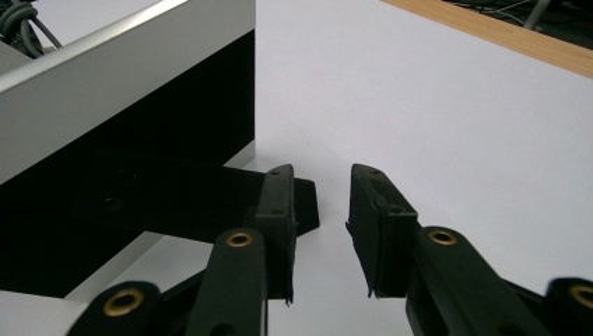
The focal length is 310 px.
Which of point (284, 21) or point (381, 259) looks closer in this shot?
point (381, 259)

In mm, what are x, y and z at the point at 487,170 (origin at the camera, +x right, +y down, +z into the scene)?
(153, 2, 242)

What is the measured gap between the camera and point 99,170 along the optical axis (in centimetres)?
13.6

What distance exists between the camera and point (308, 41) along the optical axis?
359mm

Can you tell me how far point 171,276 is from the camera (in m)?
0.203

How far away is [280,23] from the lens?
38.5 centimetres

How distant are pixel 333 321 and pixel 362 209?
0.125 meters

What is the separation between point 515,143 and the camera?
0.258 meters

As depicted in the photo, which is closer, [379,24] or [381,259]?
[381,259]

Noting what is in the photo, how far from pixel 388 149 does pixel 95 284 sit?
23.2 cm

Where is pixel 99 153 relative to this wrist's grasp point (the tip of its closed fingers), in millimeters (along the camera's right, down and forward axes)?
(-96, -13, 22)

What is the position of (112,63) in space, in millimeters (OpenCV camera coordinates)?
(-69, -39, 114)

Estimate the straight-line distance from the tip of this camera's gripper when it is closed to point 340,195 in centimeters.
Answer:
12.5

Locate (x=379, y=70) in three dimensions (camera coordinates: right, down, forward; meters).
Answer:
(0.088, -0.103, 0.321)

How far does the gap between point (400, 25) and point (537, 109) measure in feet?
0.587

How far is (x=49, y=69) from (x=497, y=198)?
0.271 m

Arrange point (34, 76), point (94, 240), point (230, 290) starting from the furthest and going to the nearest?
point (94, 240) → point (34, 76) → point (230, 290)

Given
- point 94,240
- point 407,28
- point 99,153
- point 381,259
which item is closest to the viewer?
point 381,259

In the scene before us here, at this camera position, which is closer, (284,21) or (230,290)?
(230,290)

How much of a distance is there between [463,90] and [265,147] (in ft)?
0.670

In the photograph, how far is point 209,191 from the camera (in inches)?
5.89

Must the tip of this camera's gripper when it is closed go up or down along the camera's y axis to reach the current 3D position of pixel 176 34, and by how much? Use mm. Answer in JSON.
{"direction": "up", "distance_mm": 62}

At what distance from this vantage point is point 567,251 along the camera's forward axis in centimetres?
20.2

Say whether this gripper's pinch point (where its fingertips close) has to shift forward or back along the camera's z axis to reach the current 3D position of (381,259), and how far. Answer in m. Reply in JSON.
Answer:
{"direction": "back", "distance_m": 0.036}

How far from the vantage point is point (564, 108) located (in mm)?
280

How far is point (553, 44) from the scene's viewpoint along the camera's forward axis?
356mm

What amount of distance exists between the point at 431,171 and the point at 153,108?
20.5cm
